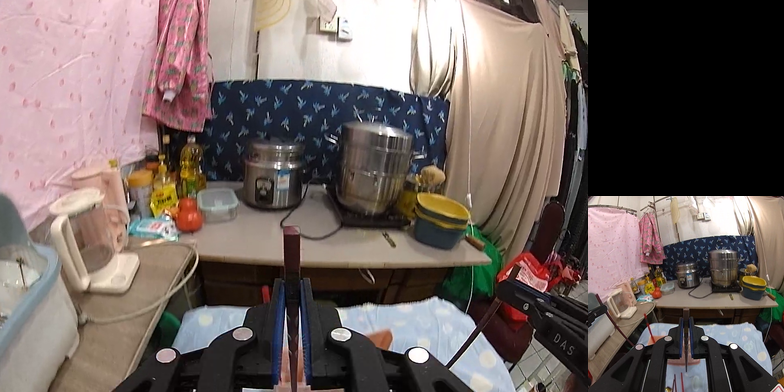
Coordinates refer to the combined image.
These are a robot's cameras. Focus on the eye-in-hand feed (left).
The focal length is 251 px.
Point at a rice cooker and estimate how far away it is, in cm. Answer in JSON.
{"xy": [274, 178], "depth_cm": 91.2}
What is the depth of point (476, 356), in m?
0.39
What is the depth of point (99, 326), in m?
0.37
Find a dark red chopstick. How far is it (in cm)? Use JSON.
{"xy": [292, 257], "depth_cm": 10.6}
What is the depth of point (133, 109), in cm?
80.7
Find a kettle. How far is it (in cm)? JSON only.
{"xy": [92, 237], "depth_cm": 45.7}
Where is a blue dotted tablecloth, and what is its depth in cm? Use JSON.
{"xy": [446, 331], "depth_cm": 46.8}
